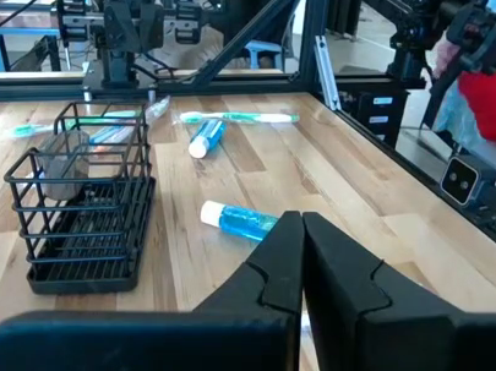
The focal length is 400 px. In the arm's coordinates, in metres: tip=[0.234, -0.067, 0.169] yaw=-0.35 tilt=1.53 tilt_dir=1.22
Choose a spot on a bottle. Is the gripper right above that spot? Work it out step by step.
Bottle: at (240, 221)
Where the gripper would land: below the image
Error right in the image ~ -0.026 m
Error up in the image ~ 0.242 m
Image right, in the arm's axes = (cos(yaw), sin(yaw)) = (cos(-0.35), sin(-0.35)) = (0.939, -0.343)
Image up, in the arm's axes = (-sin(yaw), cos(yaw)) = (0.343, 0.939)
Move = error right * image right + error up * image up = -0.026 * (0.939, -0.343) + 0.242 * (0.343, 0.939) = (0.059, 0.236) m
Target = tip + move = (0.234, -0.067) + (0.059, 0.236) = (0.293, 0.169) m
Length of the move = sqrt(0.059**2 + 0.236**2) = 0.243 m
Lined up (within 0.02 m)? 0.243 >= 0.02, so no
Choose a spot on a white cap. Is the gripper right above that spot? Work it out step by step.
White cap: at (213, 207)
Where the gripper would land: below the image
Error right in the image ~ -0.054 m
Error up in the image ~ 0.265 m
Image right, in the arm's axes = (cos(yaw), sin(yaw)) = (cos(-0.35), sin(-0.35)) = (0.939, -0.343)
Image up, in the arm's axes = (-sin(yaw), cos(yaw)) = (0.343, 0.939)
Move = error right * image right + error up * image up = -0.054 * (0.939, -0.343) + 0.265 * (0.343, 0.939) = (0.040, 0.267) m
Target = tip + move = (0.234, -0.067) + (0.040, 0.267) = (0.274, 0.200) m
Length of the move = sqrt(0.040**2 + 0.267**2) = 0.270 m
Lined up (within 0.02 m)? 0.270 >= 0.02, so no
